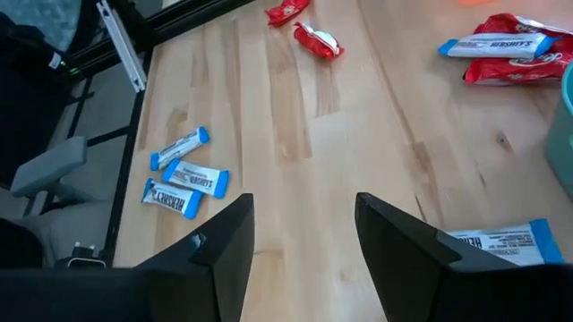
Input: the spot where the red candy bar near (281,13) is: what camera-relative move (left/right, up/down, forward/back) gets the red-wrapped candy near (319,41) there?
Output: Left: 4.8 cm, then up: 6.9 cm, then forward: 6.8 cm
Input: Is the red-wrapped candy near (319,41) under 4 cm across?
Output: Yep
